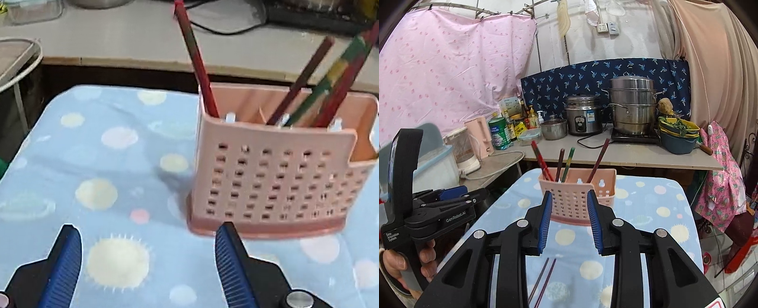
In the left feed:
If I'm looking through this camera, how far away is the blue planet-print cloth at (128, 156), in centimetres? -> Approximately 45.4 centimetres.
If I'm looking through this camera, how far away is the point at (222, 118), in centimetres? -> Approximately 35.0 centimetres.
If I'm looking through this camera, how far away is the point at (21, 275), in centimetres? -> Approximately 8.6 centimetres.
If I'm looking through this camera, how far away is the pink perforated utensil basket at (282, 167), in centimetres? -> Approximately 31.8 centimetres.
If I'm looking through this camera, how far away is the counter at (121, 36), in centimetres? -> Approximately 68.1 centimetres.
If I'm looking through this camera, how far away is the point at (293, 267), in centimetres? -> Approximately 35.1 centimetres.
